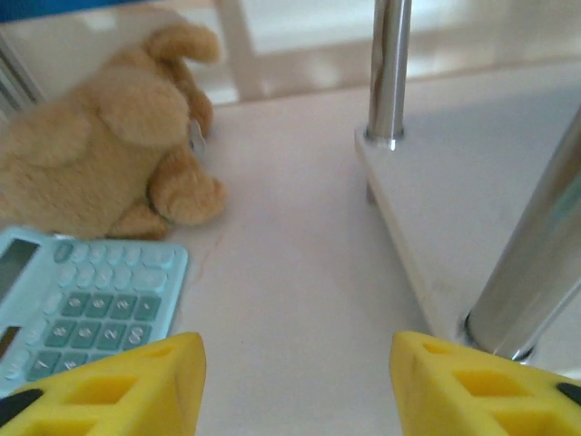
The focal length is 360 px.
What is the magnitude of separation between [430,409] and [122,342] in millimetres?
218

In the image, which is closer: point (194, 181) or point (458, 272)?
point (458, 272)

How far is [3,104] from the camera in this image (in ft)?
1.31

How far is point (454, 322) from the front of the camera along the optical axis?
6.42 inches

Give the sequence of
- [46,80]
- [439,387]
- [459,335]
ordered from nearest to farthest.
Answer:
[439,387], [459,335], [46,80]

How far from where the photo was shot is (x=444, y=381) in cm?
6.5

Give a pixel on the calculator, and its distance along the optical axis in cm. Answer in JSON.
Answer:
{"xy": [82, 309], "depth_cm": 24.5}

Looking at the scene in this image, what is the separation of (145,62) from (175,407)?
330mm

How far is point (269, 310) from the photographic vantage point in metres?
0.25

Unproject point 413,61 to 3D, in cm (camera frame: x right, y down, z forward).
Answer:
(14.8, -18.8, 42.7)

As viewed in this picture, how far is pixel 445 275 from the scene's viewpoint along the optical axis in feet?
0.59

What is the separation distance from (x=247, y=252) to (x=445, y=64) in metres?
0.34

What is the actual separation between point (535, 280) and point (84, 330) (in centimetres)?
25.3

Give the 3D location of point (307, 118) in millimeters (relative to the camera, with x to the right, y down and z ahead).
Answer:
(19, -115, 413)

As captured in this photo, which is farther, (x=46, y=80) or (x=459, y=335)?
(x=46, y=80)

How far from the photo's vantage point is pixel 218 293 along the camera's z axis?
0.27 metres

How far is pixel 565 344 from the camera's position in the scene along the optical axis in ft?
0.49

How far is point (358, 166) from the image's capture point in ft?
1.13
